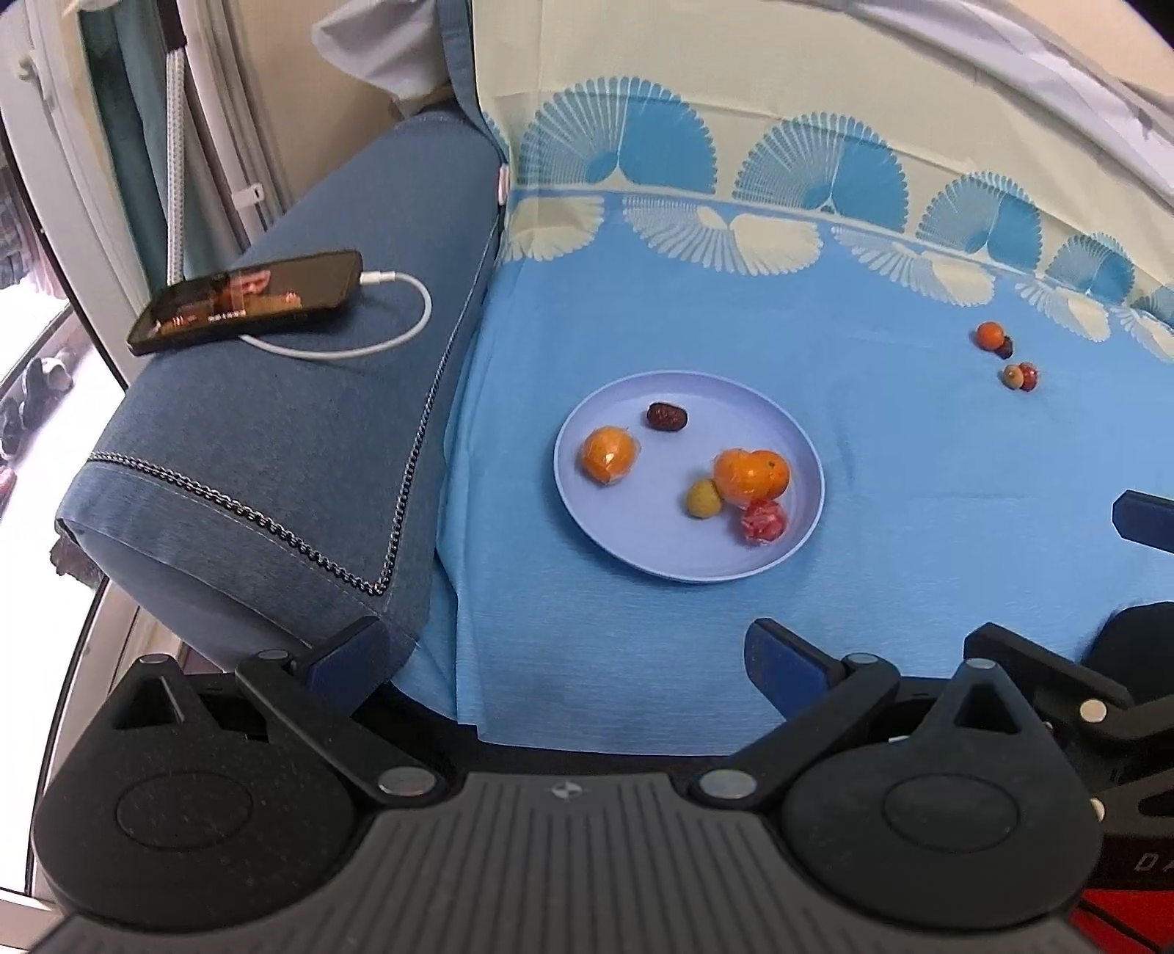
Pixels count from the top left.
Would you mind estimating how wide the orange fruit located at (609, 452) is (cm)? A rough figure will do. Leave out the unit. 4
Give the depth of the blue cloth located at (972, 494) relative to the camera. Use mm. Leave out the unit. 383
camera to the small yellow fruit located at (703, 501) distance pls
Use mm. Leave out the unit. 370
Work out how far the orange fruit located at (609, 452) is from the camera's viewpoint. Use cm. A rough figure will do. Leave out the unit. 38
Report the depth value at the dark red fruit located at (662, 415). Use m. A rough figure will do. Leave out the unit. 0.43
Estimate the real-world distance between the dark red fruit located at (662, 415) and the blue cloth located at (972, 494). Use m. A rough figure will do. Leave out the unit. 0.29
